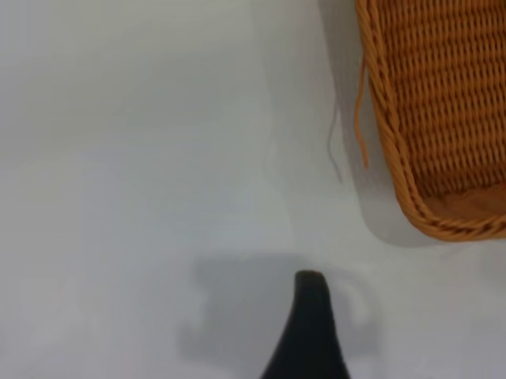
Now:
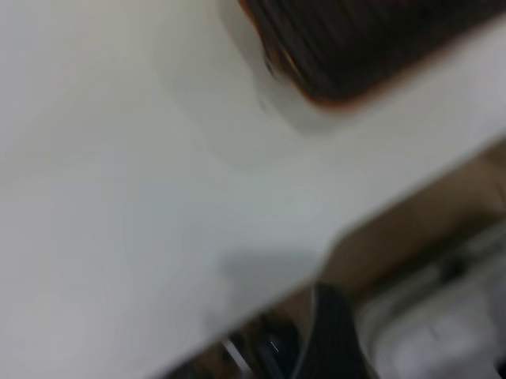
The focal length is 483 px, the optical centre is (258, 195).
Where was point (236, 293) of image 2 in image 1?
out of view
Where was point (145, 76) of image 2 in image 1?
[301, 150]
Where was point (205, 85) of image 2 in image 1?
[368, 184]
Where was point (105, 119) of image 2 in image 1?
[239, 182]
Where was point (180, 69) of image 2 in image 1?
[345, 155]
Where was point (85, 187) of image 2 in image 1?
[188, 251]
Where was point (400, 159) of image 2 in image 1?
out of view
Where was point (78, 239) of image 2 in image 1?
[157, 310]
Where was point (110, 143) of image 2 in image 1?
[235, 211]
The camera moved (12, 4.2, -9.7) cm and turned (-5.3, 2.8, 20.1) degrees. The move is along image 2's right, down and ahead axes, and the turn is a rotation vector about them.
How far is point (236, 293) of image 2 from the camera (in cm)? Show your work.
Match in image 1: out of view, so can't triangulate
Depth by eye ≈ 52.6 cm
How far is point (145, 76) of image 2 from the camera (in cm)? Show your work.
Match in image 1: (301, 150)
Lens distortion: small
With the camera's turn undone = (301, 150) rotated by (5.3, -2.8, -20.1) degrees = (252, 97)
Parallax in x = 252 - 145 = 107 px
Pixels from centre = 252 - 258 = -6 px
Depth = (focal length * move right - pixels from centre * move ahead) / parallax = (483 * 12 - (-6) * (-9.7)) / 107 = (5796 - 58.2) / 107 = 5737.8 / 107 = 53.6 cm
